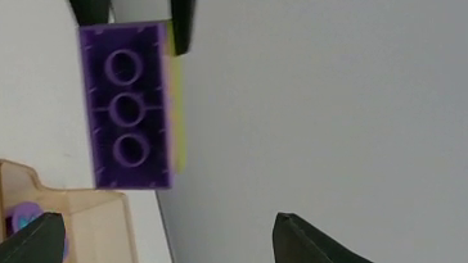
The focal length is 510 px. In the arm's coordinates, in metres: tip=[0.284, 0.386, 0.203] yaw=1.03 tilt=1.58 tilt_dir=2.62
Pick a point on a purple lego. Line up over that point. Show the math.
Purple lego: at (122, 55)
Spot straight below the gripper: left of the picture
Offset right in the picture ≈ -0.016 m (measured in the arm's xy plane; from this camera angle, the point appears right of the landing spot)
Offset up in the picture ≈ 0.070 m
Picture right, in the arm's axes = (cos(yaw), sin(yaw)) = (cos(1.03), sin(1.03)) = (0.515, 0.857)
Picture up, in the arm's axes = (-sin(yaw), cos(yaw)) = (-0.857, 0.515)
Move = offset right · picture right + offset up · picture up = -0.016 · (0.515, 0.857) + 0.070 · (-0.857, 0.515) = (-0.068, 0.022) m
Goal = tip + move = (0.284, 0.386) + (-0.068, 0.022) = (0.216, 0.408) m
Length of the move = √((-0.068)² + 0.022²) = 0.071 m
Already lined up (within 0.02 m)? 0.071 ≥ 0.02, so no
